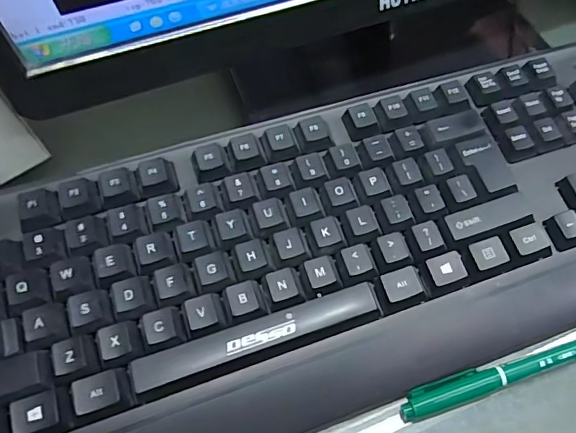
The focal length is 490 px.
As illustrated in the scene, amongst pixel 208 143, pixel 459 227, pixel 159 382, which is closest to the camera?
pixel 159 382

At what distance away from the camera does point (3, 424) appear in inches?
8.66

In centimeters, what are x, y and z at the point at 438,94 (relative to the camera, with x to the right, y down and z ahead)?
(8.9, -7.1, 28.4)

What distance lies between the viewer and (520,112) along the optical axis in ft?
0.898

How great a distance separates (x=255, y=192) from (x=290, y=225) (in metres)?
0.026

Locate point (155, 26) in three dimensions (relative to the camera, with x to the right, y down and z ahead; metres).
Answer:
(-0.061, -0.091, 0.260)

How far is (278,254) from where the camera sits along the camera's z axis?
0.243m

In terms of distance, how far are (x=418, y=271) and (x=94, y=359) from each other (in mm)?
151

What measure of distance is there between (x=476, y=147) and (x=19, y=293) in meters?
0.236

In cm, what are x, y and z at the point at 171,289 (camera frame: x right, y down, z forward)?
(-5.2, 3.4, 24.1)

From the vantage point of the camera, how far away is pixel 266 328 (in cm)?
22.8

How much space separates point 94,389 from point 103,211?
86 mm

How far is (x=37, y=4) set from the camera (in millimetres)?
239

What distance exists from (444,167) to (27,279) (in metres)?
0.209

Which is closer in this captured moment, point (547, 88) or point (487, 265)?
point (487, 265)

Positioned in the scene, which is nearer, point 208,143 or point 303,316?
point 303,316

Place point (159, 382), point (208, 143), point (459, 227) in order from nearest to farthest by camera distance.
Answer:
point (159, 382) → point (459, 227) → point (208, 143)

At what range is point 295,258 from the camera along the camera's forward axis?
0.243 metres

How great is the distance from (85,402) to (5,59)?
156mm

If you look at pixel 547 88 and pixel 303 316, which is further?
pixel 547 88

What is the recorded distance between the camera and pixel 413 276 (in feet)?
0.767

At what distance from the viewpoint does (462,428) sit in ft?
0.725

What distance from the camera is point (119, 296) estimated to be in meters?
0.241
